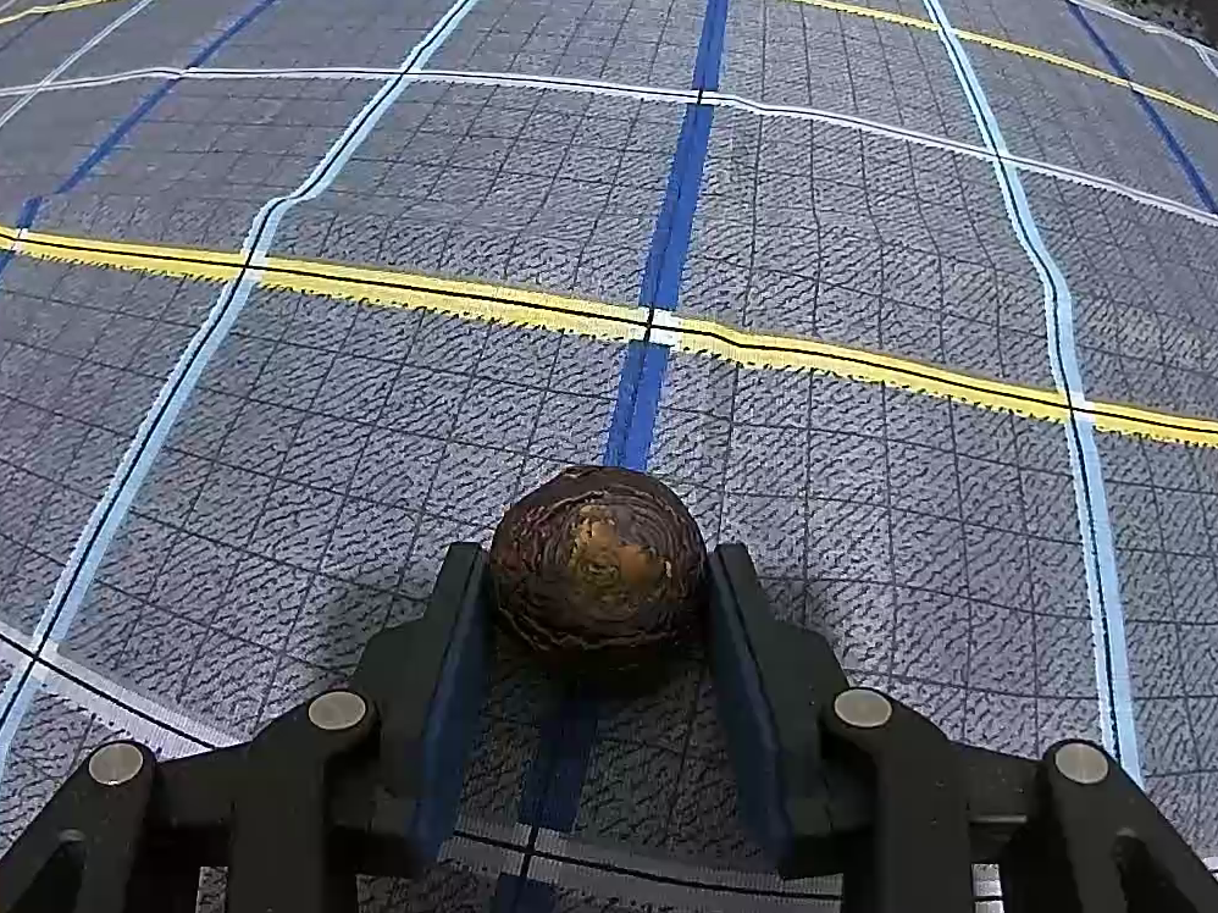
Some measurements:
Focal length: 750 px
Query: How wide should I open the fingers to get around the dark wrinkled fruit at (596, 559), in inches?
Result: 1.2 inches
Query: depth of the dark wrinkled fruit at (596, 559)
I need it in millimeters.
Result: 108 millimeters
